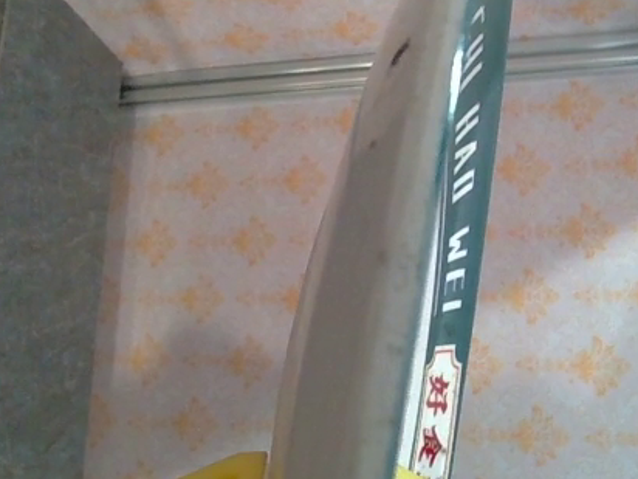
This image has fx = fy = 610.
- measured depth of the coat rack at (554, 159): Coat rack not found.
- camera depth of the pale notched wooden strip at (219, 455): Not in frame.
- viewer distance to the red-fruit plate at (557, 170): Not visible.
